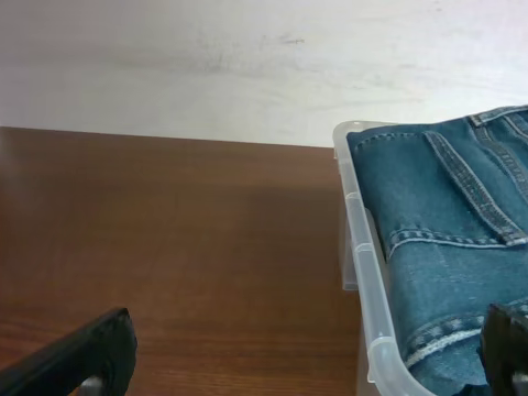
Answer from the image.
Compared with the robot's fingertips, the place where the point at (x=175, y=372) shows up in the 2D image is lower.
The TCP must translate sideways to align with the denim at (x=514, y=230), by 0.123 metres to the right.
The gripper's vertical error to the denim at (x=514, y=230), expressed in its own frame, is 0.039 metres down.
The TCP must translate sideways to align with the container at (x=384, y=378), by 0.027 metres to the right.
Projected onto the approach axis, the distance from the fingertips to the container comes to 0.016 metres.
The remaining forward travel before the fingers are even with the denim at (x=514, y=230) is 0.113 metres.
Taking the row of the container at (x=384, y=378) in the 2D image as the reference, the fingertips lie above it.
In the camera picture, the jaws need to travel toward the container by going down.
